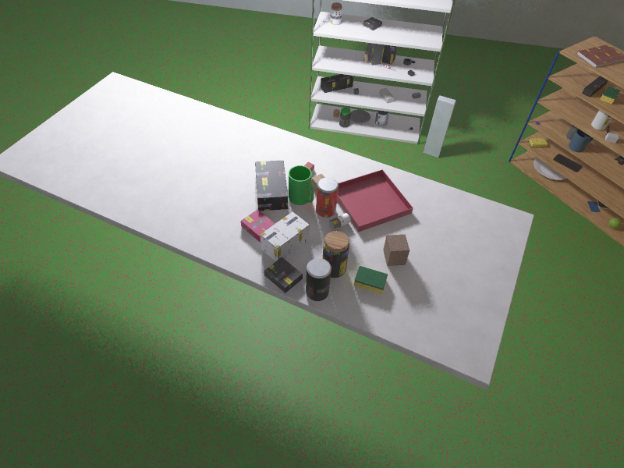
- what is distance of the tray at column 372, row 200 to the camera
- 1.64 meters
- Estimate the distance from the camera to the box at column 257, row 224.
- 1.52 meters
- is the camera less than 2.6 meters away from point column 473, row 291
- Yes
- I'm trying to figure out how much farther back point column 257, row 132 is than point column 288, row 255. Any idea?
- 0.37 meters
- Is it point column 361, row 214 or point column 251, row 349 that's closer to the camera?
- Point column 361, row 214
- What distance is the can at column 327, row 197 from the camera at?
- 1.51 meters
